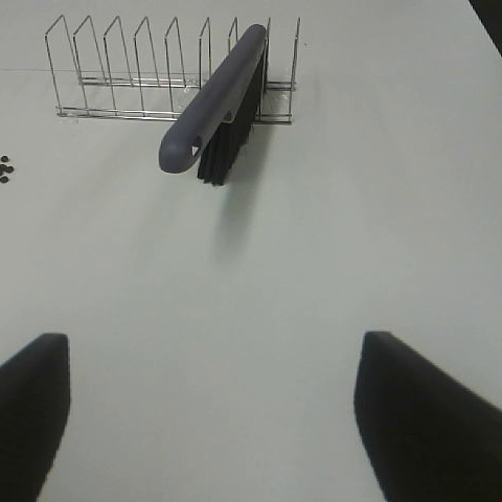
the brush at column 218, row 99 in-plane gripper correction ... 13 mm to the right / 17 mm up.
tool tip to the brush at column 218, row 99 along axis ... 375 mm.
